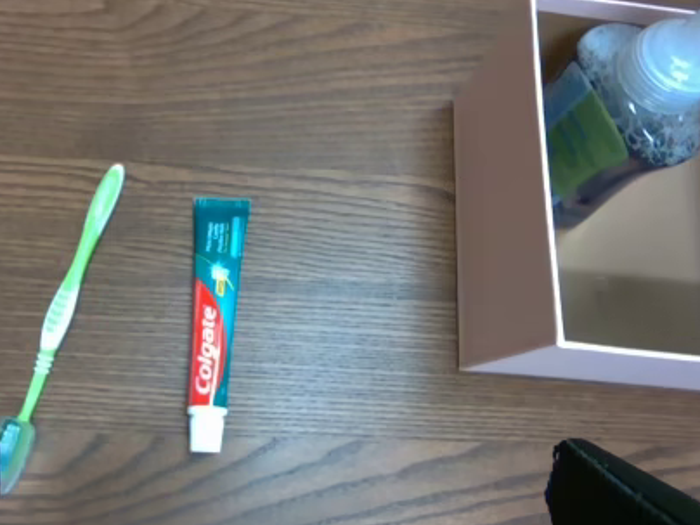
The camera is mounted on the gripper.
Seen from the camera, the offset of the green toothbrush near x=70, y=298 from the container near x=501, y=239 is 23.2 cm to the left, 3.2 cm down and 2.2 cm forward.
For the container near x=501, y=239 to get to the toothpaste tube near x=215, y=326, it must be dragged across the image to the left.
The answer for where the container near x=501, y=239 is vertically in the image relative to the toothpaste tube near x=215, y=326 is up.
